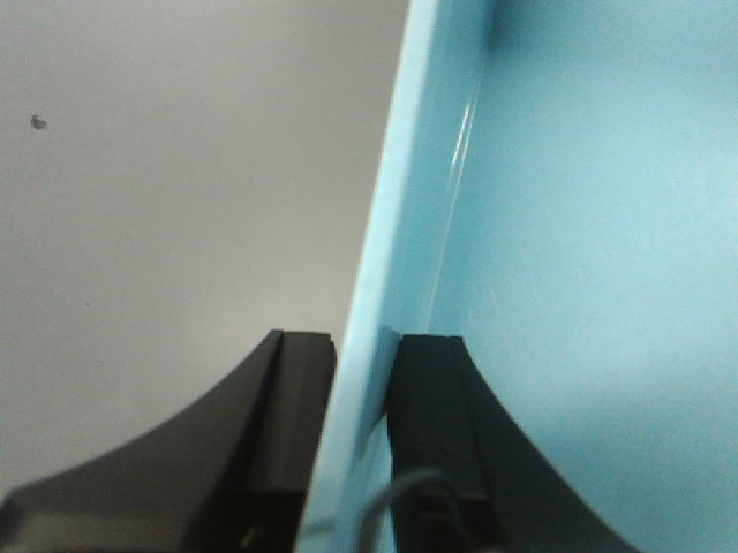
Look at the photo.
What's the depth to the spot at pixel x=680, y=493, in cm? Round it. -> It's 17 cm away.
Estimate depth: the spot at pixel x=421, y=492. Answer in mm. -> I'd say 76 mm.
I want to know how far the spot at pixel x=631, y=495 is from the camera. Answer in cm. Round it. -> It's 17 cm away.
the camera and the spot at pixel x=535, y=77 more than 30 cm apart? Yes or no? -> no
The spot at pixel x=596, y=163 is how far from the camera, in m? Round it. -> About 0.17 m from the camera.
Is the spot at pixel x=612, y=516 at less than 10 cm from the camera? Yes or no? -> no
